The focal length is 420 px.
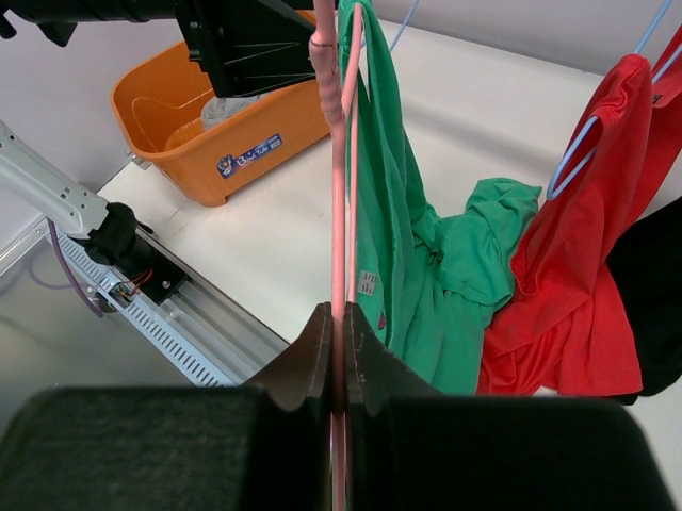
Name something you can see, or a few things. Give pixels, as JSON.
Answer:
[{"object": "wire", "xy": [339, 192]}]

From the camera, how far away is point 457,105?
2.549 ft

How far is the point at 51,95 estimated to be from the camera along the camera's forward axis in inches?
30.34

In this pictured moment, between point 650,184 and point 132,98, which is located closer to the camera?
point 650,184

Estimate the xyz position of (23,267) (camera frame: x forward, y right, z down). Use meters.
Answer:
(0.806, -0.623, 0.014)

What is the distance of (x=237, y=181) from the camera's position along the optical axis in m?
0.738

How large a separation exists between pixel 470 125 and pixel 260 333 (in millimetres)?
517

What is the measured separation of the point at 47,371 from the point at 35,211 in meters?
0.361

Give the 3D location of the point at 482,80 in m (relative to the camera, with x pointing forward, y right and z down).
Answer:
(0.796, 0.270, -0.348)

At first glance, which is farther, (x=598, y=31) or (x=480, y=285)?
(x=598, y=31)

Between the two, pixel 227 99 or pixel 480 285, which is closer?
pixel 480 285

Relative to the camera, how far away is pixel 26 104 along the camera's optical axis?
2.459 ft

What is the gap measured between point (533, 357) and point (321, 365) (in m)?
0.481

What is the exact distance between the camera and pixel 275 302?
2.145 feet

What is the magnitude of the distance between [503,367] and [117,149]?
0.892 metres

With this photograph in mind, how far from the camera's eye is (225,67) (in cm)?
25.0

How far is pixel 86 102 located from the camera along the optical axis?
0.822 meters

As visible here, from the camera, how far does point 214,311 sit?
66.7 centimetres
